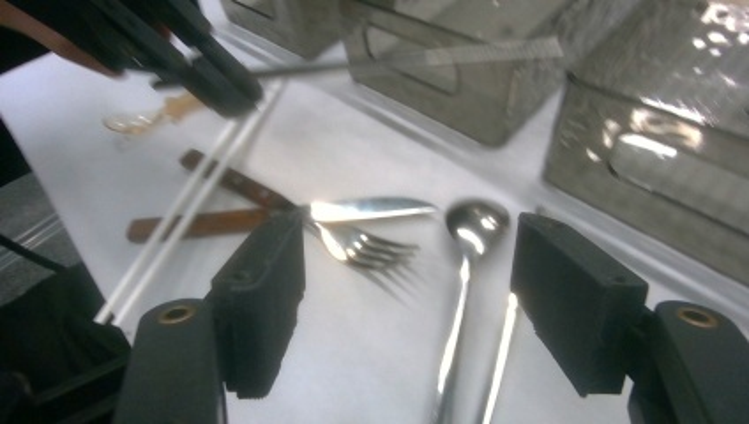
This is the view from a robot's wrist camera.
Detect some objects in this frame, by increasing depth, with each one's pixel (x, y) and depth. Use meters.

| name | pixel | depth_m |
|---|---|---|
| white chopstick | [502, 355] | 0.186 |
| metal spoon | [476, 227] | 0.228 |
| white chopstick | [235, 135] | 0.313 |
| thin metal utensil | [136, 124] | 0.336 |

